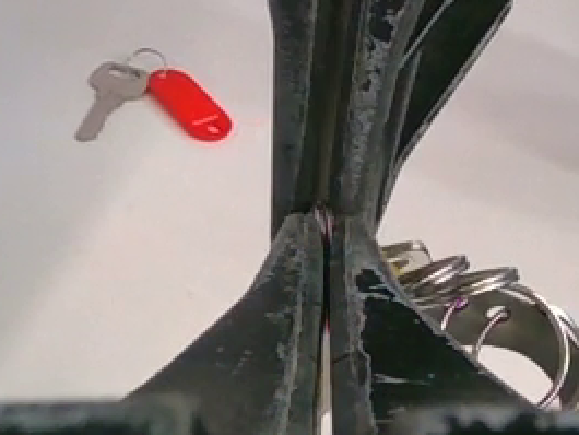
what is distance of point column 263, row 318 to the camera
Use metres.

~0.104 metres

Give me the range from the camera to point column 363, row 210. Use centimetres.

~15.6 centimetres

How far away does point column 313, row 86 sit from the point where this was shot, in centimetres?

~15.2 centimetres

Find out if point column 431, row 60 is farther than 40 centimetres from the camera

no

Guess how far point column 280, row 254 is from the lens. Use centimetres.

~12.9 centimetres

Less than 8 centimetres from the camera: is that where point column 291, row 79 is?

no

